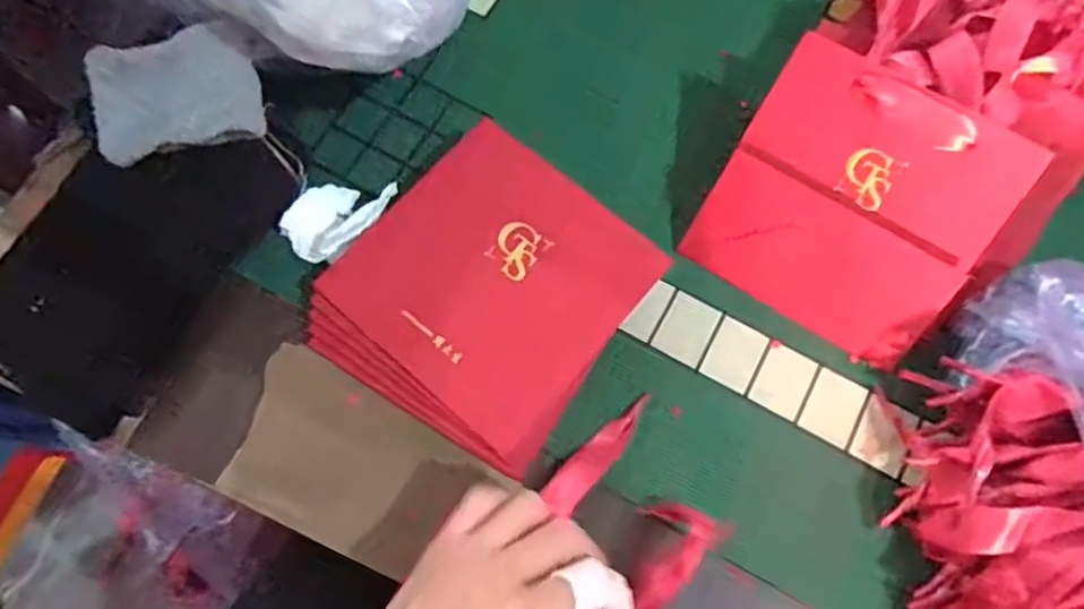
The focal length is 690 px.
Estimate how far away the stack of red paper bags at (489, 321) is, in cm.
39.0
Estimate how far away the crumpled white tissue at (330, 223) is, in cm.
40.9
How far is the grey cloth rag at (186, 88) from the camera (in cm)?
34.5
